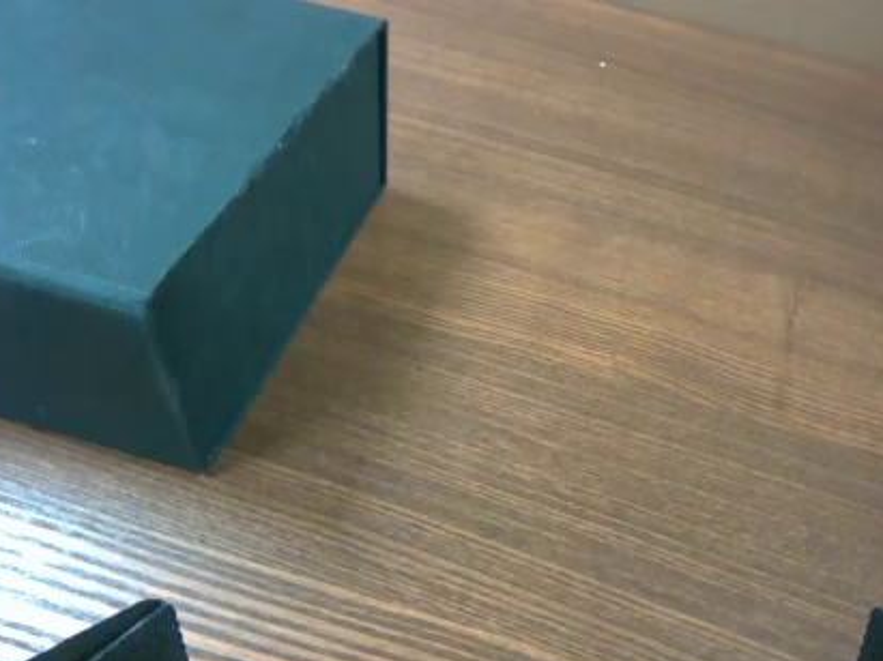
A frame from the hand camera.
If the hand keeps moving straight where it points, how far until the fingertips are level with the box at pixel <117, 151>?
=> Around 148 mm to go.
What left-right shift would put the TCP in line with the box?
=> 125 mm to the left, roughly.
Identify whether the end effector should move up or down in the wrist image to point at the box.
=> Up, toward the box.
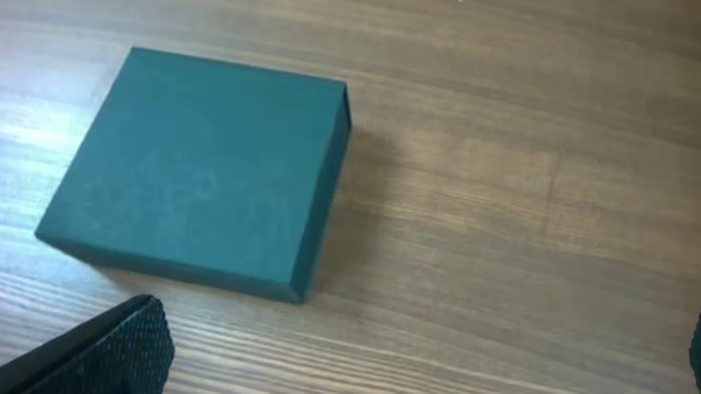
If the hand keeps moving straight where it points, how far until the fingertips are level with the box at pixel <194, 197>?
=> Around 292 mm to go.
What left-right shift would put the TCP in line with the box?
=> 190 mm to the left, roughly.
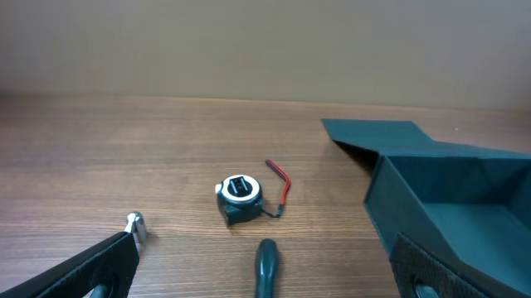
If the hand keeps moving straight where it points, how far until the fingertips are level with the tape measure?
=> Around 188 mm to go.
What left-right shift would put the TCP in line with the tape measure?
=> 31 mm to the left, roughly.
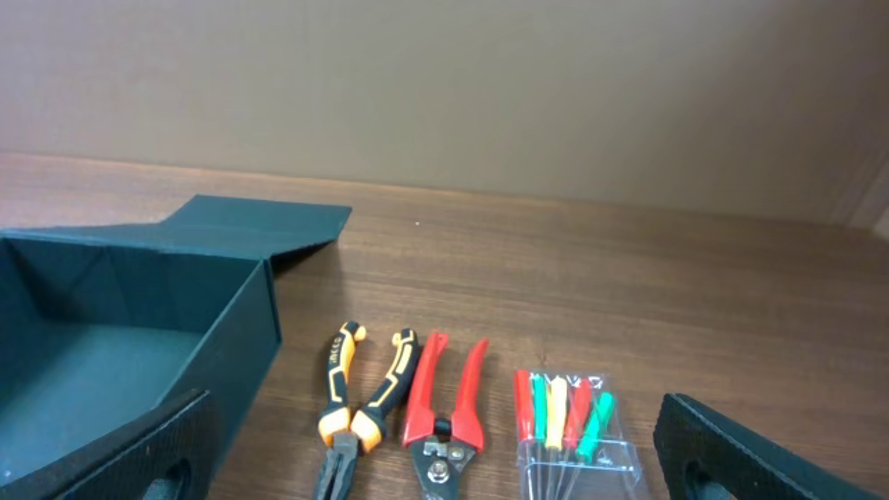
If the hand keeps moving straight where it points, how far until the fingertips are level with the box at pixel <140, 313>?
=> Around 223 mm to go.
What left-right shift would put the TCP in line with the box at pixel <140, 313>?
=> 235 mm to the left, roughly.
